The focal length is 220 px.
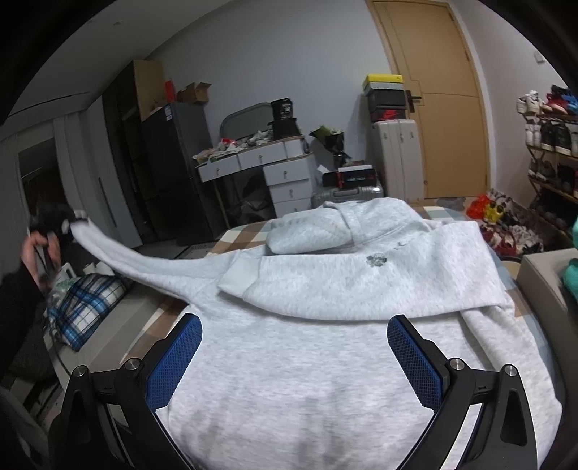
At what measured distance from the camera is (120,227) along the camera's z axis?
2.517 metres

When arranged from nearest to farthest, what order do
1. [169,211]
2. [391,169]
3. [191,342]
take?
1. [191,342]
2. [391,169]
3. [169,211]

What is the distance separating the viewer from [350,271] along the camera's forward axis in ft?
1.160

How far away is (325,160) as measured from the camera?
191.3cm

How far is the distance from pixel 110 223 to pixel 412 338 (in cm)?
373.2

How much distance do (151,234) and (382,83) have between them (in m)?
3.124

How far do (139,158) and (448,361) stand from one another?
300.1 cm

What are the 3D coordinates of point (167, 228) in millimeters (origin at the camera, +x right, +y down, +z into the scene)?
(-1562, -261, 2358)

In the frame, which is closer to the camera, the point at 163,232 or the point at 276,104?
the point at 276,104

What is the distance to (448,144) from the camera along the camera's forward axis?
1.582 meters

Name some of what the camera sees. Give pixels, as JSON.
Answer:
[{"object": "pale grey fleece hoodie", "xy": [325, 296]}, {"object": "checked bed cover", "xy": [238, 231]}]

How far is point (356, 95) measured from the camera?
1.643 metres

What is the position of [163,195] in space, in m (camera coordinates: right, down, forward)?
(-1.455, -0.597, 2.073)

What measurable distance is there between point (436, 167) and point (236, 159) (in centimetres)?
185.3

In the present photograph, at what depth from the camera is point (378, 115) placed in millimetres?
1433

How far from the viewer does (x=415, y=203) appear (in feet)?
4.629

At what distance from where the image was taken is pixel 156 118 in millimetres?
1621

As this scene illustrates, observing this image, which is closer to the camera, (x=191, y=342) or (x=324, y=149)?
(x=191, y=342)
